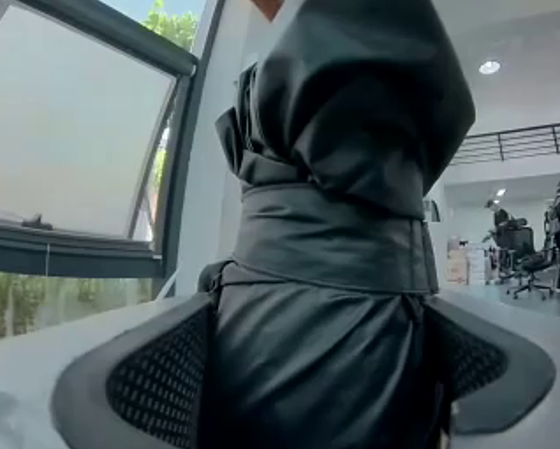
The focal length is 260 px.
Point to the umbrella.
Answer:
[338,245]

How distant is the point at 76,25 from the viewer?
671 millimetres

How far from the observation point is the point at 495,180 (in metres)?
5.838

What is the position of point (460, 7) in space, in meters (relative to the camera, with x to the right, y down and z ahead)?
(1.316, -1.529, 1.255)

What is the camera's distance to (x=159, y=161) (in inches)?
43.82

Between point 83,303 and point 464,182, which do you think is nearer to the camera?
point 83,303

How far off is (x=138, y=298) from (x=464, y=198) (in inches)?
316.98

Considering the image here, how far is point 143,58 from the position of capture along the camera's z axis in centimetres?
90.2

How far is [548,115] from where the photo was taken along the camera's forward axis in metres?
4.378

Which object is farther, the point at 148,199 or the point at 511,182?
the point at 511,182

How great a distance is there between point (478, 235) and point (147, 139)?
26.006ft

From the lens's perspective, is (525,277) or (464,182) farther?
(464,182)

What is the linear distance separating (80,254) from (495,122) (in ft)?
27.257

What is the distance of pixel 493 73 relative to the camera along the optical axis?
5147 mm

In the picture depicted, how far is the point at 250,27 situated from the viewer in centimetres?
91.2

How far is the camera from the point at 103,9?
682 mm

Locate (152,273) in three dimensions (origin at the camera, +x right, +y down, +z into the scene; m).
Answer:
(-0.469, 0.193, 0.966)

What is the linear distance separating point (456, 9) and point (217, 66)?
5.974 feet
